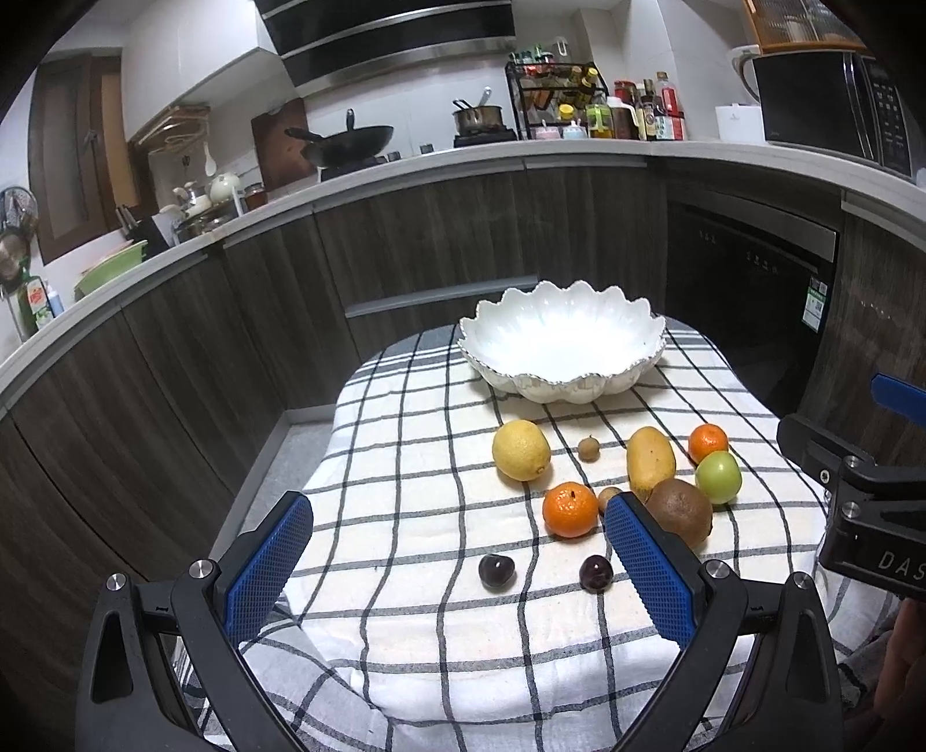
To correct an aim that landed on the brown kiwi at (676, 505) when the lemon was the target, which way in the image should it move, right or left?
left
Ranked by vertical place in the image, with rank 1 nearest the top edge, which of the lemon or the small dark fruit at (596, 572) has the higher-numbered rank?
the small dark fruit
